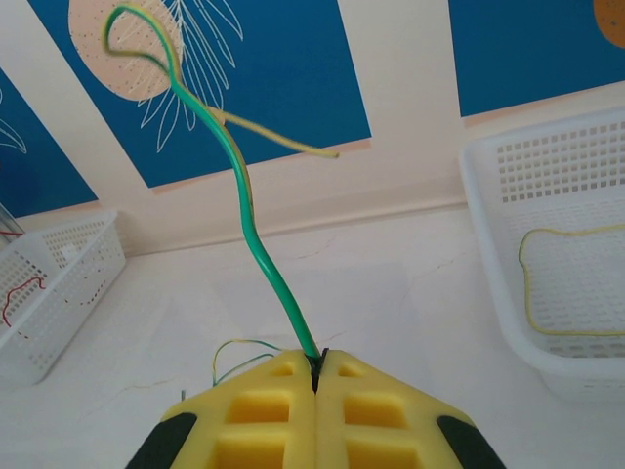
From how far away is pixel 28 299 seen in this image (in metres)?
0.755

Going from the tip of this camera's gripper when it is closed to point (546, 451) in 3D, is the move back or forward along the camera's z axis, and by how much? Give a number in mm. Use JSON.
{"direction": "forward", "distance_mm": 204}

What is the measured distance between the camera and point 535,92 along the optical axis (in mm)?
483

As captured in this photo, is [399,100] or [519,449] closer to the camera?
[519,449]

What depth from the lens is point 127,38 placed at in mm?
535

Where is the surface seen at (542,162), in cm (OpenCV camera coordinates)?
(29.8, -9.2, 48.8)

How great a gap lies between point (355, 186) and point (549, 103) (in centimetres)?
28.2

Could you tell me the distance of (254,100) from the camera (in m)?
0.558

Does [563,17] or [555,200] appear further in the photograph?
[555,200]

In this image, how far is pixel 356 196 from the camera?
0.629m

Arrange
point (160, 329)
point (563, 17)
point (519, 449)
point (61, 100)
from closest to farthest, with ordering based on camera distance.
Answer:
point (519, 449), point (563, 17), point (160, 329), point (61, 100)

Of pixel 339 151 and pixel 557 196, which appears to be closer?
pixel 557 196

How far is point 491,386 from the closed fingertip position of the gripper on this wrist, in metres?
0.323

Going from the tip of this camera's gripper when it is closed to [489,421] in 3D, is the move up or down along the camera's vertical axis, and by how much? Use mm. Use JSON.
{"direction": "down", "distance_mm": 128}

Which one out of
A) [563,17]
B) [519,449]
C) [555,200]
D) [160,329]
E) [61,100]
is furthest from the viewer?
[61,100]

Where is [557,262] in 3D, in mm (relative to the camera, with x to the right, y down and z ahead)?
(277, 31, 427)

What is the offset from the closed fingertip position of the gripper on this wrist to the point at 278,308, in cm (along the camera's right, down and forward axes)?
(-4.5, 6.7, 43.2)

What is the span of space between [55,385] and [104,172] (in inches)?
14.26

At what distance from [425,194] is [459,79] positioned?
7.02 inches

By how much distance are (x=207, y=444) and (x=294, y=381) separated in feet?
0.073

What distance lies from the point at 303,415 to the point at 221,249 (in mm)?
652

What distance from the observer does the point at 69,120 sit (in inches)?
25.16

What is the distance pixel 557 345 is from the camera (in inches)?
14.00

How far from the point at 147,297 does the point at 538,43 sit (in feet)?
2.203

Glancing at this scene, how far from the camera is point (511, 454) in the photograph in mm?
304

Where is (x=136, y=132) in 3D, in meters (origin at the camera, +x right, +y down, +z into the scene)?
(-0.288, -0.169, 0.630)

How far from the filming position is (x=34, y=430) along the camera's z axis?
49.1cm
